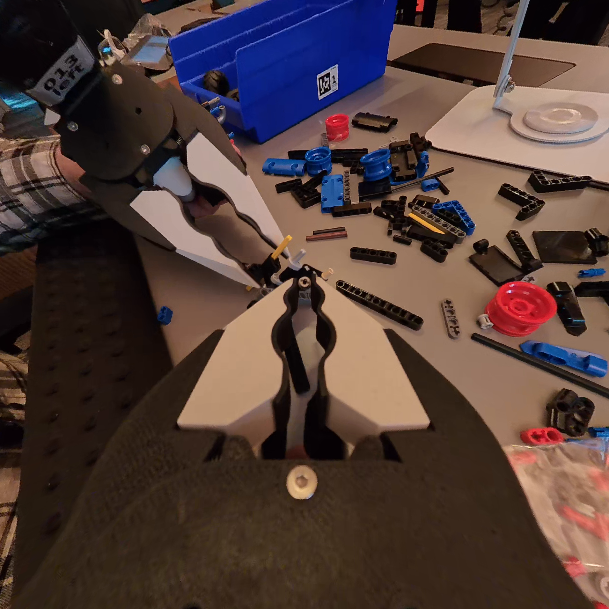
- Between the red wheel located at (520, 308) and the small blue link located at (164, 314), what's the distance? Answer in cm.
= 26.8
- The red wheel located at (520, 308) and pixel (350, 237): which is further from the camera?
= pixel (350, 237)
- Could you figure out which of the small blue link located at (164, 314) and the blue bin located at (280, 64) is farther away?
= blue bin
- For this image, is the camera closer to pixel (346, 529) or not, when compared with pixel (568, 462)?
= Yes
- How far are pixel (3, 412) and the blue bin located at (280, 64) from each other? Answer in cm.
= 44.7
